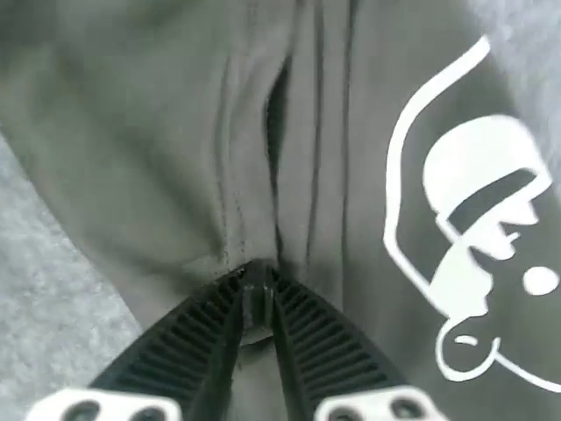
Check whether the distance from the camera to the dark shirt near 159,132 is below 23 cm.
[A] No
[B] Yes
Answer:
B
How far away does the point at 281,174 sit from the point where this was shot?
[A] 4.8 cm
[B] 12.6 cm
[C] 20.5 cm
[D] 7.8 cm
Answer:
B
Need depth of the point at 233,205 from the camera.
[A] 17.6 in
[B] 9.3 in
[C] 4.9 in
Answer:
C
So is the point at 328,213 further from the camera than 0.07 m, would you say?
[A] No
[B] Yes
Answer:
B
